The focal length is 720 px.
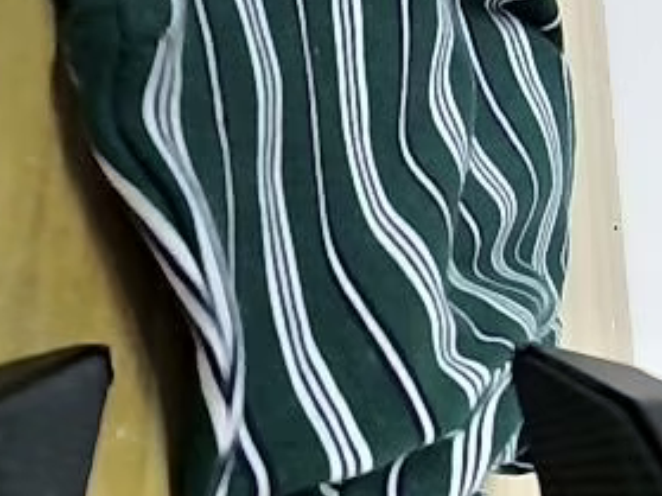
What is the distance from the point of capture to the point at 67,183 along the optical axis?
0.12 metres

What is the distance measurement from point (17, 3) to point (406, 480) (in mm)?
133

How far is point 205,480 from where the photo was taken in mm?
136

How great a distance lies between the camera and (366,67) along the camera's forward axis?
0.623 feet

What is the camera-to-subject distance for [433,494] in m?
0.18

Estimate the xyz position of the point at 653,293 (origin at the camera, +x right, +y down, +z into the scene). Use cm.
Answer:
(28.5, 4.3, 68.8)

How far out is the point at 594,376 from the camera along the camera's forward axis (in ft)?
0.27

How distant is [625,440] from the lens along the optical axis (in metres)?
0.07

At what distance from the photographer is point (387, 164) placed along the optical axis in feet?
0.64

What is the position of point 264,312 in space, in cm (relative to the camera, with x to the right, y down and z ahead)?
(-1.4, 1.3, 14.9)

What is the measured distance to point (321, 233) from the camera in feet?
0.55

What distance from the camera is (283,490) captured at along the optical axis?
14.4 centimetres

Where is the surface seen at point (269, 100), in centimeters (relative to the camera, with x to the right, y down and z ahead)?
(-1.4, -3.2, 16.0)

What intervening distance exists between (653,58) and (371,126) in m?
0.63
